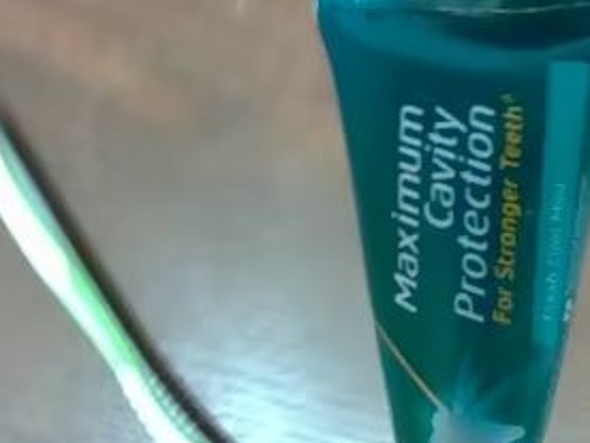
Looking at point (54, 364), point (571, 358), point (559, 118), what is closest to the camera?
point (559, 118)

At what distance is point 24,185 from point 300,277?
0.083 meters

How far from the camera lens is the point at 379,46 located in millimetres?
63

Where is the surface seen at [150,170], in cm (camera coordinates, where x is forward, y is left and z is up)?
(22.5, 4.2, 1.5)

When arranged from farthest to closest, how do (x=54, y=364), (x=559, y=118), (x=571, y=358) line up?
1. (x=54, y=364)
2. (x=571, y=358)
3. (x=559, y=118)

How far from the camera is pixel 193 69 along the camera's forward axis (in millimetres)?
221

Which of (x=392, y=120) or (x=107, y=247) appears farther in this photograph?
(x=107, y=247)

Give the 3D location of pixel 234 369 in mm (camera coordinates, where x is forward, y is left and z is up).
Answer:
(227, 18, -47)

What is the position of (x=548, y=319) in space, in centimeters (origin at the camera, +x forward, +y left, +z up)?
(6.3, -2.4, -0.9)

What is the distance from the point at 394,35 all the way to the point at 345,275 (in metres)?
0.161

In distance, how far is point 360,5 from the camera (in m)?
0.066

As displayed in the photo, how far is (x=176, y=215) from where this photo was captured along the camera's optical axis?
225mm

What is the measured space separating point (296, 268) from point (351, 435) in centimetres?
5.8

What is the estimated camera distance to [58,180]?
229 mm

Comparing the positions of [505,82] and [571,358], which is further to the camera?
[571,358]

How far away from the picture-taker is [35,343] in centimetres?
23.4

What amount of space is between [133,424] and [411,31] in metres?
0.198

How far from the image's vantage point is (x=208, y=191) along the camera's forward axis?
0.734 feet

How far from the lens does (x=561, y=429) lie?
0.215 meters

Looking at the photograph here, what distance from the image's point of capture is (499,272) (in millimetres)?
62

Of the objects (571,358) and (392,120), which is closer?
(392,120)
